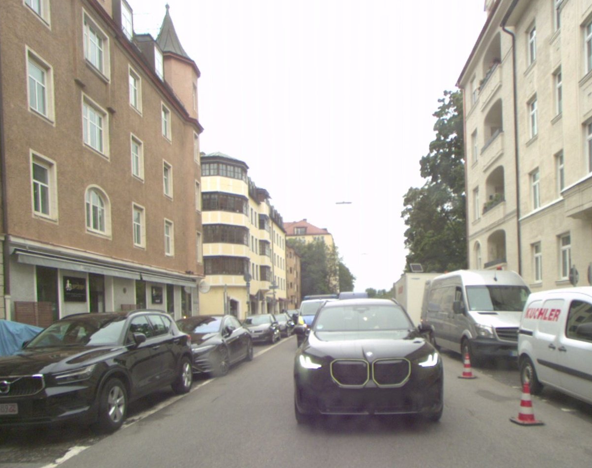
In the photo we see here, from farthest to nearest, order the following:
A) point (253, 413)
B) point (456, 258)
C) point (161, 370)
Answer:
point (456, 258) > point (161, 370) > point (253, 413)

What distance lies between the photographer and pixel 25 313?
45.6 ft

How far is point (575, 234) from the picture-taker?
17860mm

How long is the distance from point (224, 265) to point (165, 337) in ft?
125

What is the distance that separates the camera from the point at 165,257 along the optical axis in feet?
84.2

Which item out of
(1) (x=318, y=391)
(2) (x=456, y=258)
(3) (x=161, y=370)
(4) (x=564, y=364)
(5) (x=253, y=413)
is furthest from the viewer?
(2) (x=456, y=258)

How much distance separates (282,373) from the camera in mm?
11264

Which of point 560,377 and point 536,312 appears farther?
point 536,312

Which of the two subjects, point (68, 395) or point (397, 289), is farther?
point (397, 289)

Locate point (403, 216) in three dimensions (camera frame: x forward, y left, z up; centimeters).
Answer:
(4877, -1153, 167)

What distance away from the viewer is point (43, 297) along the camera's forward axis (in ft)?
52.2

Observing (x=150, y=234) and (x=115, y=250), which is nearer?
(x=115, y=250)

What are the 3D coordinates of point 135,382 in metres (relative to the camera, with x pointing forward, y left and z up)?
(6.49, 2.38, -2.22)

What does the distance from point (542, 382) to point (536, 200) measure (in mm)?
18328

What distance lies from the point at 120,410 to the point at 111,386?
404mm

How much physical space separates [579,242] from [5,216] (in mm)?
20163

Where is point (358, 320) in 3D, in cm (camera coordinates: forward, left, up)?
(705, -101, -140)

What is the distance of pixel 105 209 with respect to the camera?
20.2 m

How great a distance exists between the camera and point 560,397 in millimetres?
5909

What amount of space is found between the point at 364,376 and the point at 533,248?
20476mm

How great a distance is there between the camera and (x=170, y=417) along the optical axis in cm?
692

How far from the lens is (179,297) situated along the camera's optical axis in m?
27.2

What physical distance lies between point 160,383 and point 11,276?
9240 millimetres
